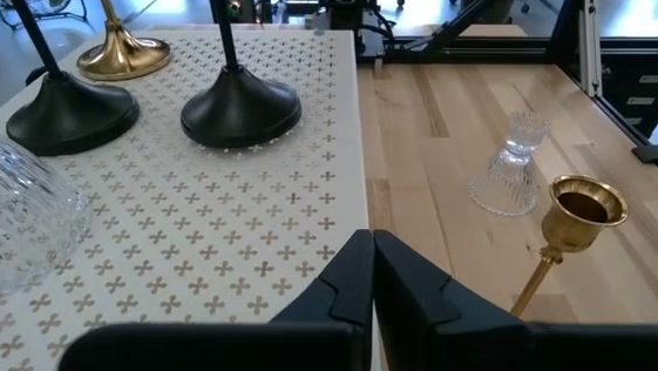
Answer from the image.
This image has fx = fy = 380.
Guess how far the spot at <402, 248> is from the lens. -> 9.2 centimetres
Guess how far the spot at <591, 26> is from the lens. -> 57.7 centimetres
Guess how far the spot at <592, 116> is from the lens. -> 52.6 centimetres
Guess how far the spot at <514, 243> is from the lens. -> 36.2 centimetres
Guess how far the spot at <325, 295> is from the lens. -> 6.8 centimetres
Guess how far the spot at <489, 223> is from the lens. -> 38.2 centimetres
